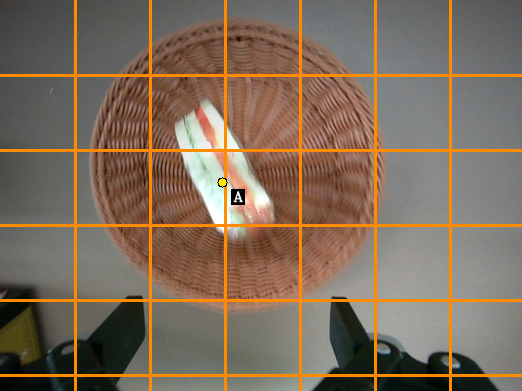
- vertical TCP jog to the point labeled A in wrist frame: 5.0 centimeters up
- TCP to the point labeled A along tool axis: 10.8 centimeters
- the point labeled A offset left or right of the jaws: 2.1 centimeters left
